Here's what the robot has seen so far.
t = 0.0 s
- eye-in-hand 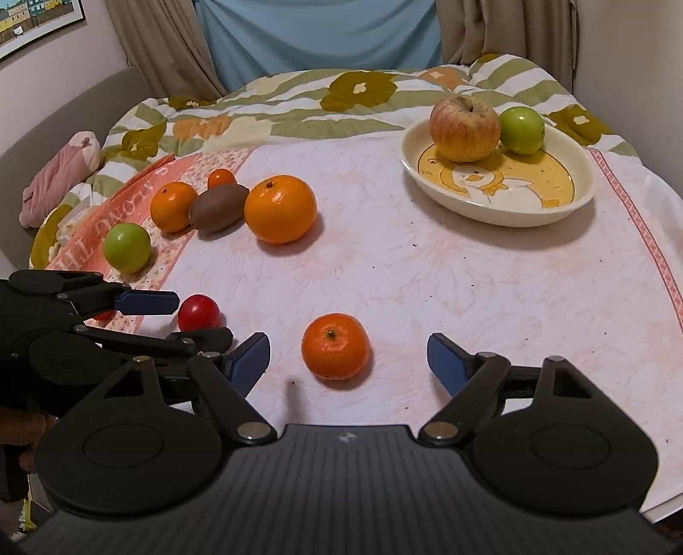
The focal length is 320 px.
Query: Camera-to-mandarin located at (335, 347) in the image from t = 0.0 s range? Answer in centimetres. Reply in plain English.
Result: Measured from the camera, the mandarin located at (335, 347) in the image from t = 0.0 s is 16.5 cm away.
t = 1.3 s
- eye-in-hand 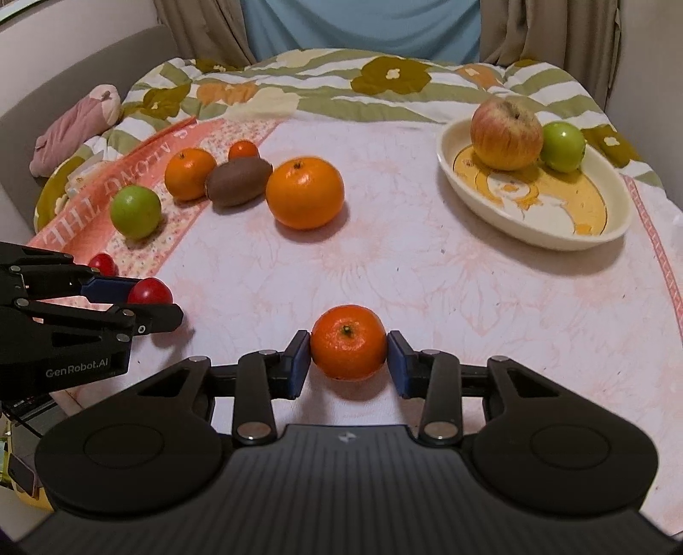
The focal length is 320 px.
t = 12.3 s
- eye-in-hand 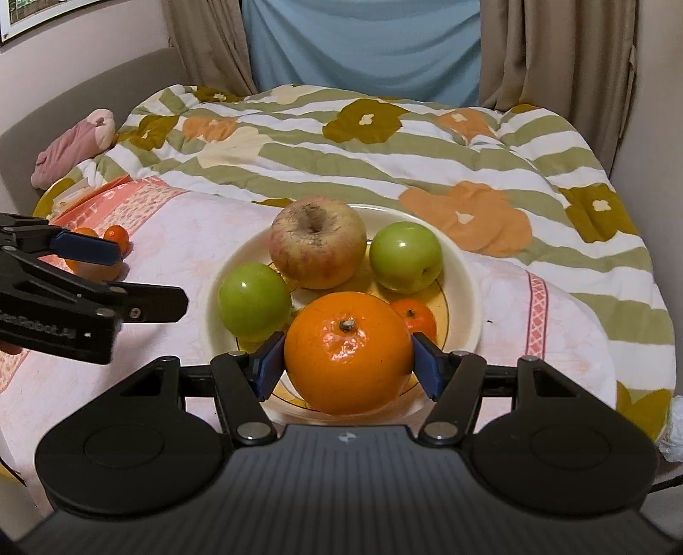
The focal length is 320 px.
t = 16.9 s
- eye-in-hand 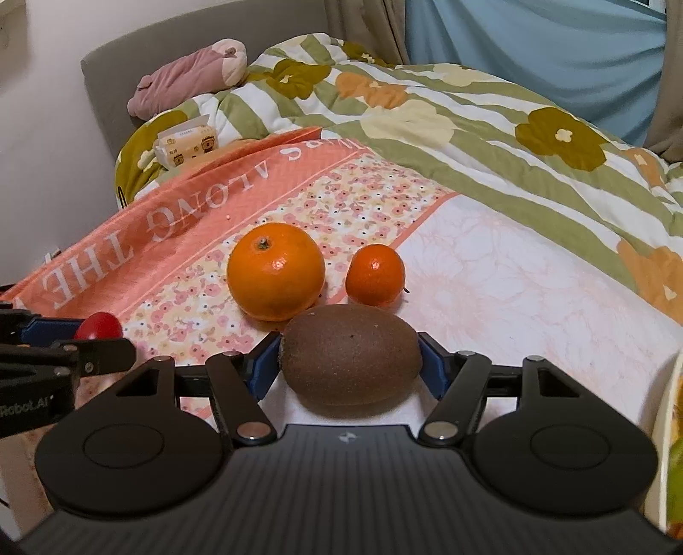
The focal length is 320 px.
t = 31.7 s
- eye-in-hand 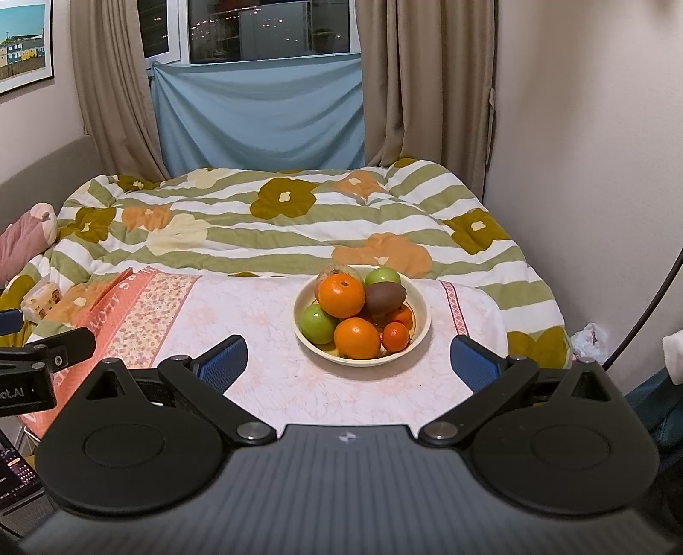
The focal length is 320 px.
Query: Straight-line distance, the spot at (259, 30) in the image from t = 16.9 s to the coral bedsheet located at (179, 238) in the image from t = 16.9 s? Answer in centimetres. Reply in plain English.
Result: The Euclidean distance from the spot at (259, 30) in the image from t = 16.9 s to the coral bedsheet located at (179, 238) in the image from t = 16.9 s measures 118.7 cm.
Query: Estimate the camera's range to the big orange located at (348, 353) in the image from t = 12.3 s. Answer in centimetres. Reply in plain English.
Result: The big orange located at (348, 353) in the image from t = 12.3 s is at a depth of 11.3 cm.
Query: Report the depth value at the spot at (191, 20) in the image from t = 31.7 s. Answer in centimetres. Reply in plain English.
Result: The spot at (191, 20) in the image from t = 31.7 s is at a depth of 116.4 cm.
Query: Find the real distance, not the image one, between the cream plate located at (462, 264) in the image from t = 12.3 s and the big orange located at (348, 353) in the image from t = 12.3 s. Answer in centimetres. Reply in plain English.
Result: The cream plate located at (462, 264) in the image from t = 12.3 s and the big orange located at (348, 353) in the image from t = 12.3 s are 14.7 cm apart.
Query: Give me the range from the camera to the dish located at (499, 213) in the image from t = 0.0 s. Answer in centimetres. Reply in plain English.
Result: The depth of the dish located at (499, 213) in the image from t = 0.0 s is 20.7 cm.
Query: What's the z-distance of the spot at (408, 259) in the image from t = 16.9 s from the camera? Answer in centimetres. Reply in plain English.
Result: The spot at (408, 259) in the image from t = 16.9 s is at a depth of 21.4 cm.
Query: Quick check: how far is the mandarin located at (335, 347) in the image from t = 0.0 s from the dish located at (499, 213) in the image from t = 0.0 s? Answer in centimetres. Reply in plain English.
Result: Going straight from the mandarin located at (335, 347) in the image from t = 0.0 s to the dish located at (499, 213) in the image from t = 0.0 s covers 14.6 cm.
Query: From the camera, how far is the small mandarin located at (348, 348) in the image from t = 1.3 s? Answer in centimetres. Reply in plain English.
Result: The small mandarin located at (348, 348) in the image from t = 1.3 s sits 12.7 cm from the camera.
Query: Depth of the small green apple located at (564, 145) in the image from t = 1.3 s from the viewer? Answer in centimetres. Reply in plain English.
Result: The distance from the camera to the small green apple located at (564, 145) in the image from t = 1.3 s is 24.1 cm.
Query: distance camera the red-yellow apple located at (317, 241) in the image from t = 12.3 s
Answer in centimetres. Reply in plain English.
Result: Relative to the camera, the red-yellow apple located at (317, 241) in the image from t = 12.3 s sits at a depth of 21.5 cm.
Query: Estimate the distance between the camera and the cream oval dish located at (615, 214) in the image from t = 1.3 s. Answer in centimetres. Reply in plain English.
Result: The distance from the camera to the cream oval dish located at (615, 214) in the image from t = 1.3 s is 21.0 cm.
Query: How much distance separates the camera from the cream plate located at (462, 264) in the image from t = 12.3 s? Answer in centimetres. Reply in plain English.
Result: Along the camera's viewing axis, the cream plate located at (462, 264) in the image from t = 12.3 s is 22.8 cm out.
